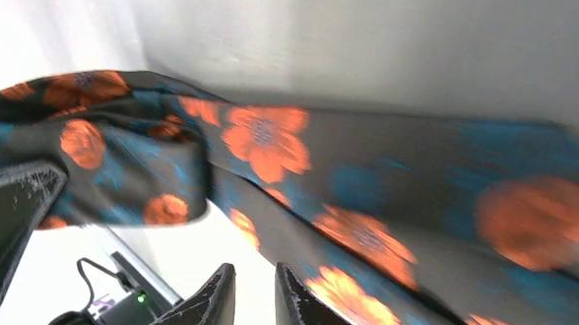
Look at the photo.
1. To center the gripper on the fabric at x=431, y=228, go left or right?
right
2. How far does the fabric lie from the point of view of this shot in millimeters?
106 mm
